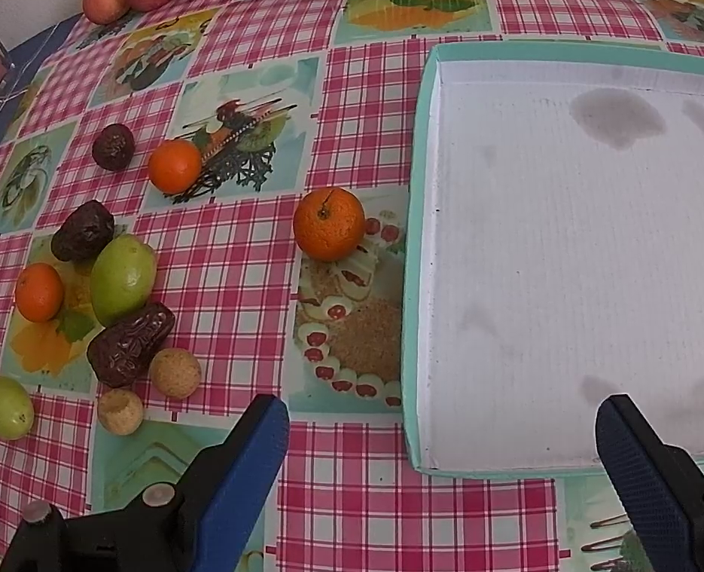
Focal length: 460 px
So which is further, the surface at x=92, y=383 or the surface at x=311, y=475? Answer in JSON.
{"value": "surface at x=92, y=383"}
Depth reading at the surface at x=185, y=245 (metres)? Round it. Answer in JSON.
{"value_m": 0.27}
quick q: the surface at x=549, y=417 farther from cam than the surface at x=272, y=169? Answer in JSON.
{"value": false}
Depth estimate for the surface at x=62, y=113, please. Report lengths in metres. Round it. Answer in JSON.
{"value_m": 0.38}
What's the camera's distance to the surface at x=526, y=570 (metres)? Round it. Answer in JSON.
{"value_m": 0.16}
